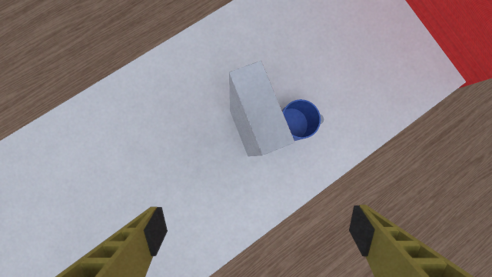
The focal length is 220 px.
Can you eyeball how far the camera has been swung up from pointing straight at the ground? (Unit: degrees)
Around 6 degrees
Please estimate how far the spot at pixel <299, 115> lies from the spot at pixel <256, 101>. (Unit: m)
Around 0.277 m
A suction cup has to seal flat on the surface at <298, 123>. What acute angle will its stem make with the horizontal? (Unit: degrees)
Around 90 degrees
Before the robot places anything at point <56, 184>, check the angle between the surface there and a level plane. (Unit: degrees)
Around 0 degrees
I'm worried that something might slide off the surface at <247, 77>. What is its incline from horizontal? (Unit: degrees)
Around 0 degrees
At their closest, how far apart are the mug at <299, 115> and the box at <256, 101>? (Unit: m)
Around 0.007 m
